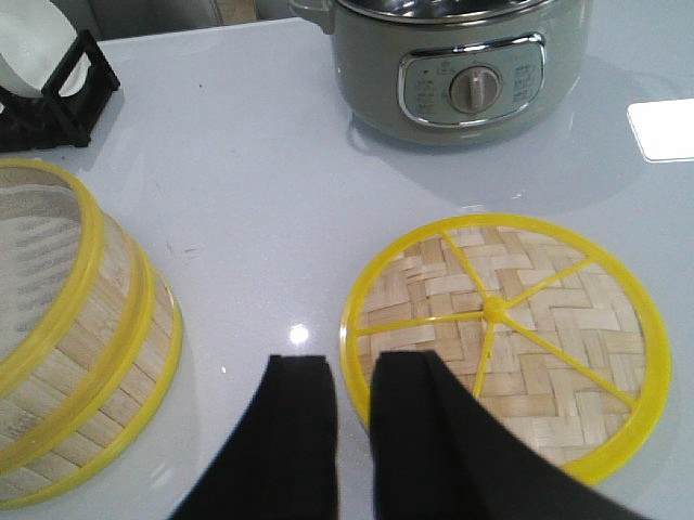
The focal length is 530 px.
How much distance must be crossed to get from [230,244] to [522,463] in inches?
17.46

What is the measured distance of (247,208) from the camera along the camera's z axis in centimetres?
52.2

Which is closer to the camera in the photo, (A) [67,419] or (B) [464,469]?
(B) [464,469]

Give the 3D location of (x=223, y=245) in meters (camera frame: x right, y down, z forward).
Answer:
(-0.111, -0.002, 0.496)

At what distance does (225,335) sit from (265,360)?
0.143ft

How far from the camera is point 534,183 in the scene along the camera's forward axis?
1.592 ft

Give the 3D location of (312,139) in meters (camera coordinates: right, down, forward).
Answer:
(-0.033, -0.116, 0.572)

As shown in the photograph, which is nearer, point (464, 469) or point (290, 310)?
point (464, 469)

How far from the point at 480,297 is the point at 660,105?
0.309 metres

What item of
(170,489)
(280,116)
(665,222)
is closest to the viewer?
(170,489)

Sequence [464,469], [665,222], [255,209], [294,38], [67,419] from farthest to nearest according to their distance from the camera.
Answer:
[294,38], [255,209], [665,222], [67,419], [464,469]

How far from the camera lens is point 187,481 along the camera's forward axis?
36.6 cm

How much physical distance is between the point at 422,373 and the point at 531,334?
27.4 cm

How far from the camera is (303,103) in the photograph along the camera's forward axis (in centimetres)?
61.4

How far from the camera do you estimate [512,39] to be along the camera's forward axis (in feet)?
1.380

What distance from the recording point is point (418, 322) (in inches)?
14.84

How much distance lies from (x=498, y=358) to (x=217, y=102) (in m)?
0.456

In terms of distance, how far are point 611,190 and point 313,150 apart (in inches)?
11.19

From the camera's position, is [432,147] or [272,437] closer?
[272,437]

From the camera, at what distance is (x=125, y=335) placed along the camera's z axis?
0.362 metres

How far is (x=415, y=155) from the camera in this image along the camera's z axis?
532mm

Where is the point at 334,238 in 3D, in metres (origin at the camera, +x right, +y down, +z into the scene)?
(-0.008, -0.008, 0.482)

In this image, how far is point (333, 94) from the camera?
2.020ft
